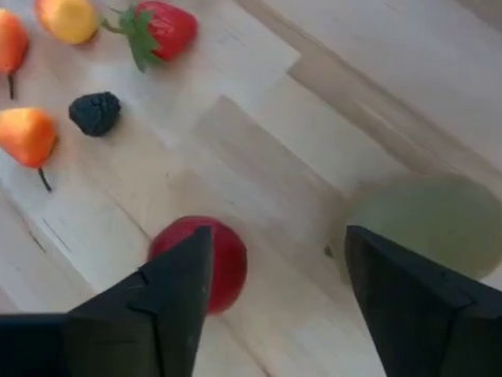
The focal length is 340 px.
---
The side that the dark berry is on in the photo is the left.
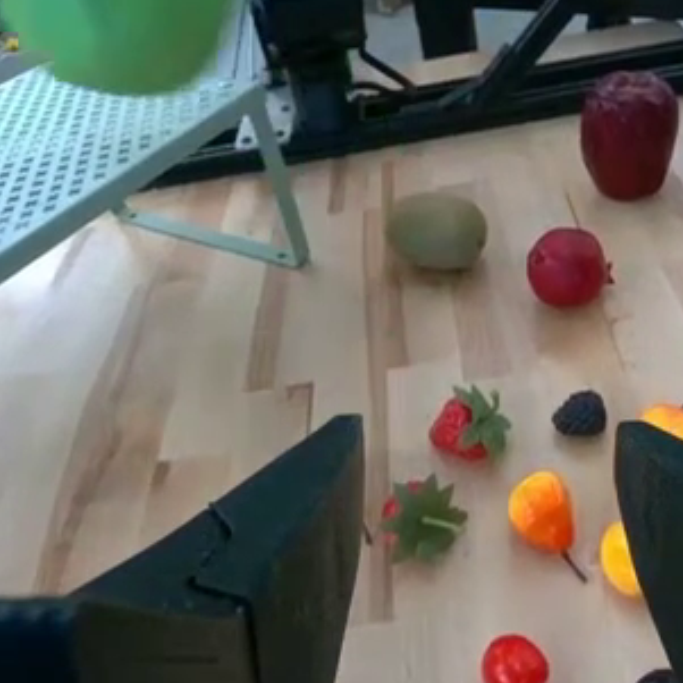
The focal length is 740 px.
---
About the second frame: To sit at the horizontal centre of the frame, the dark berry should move left.
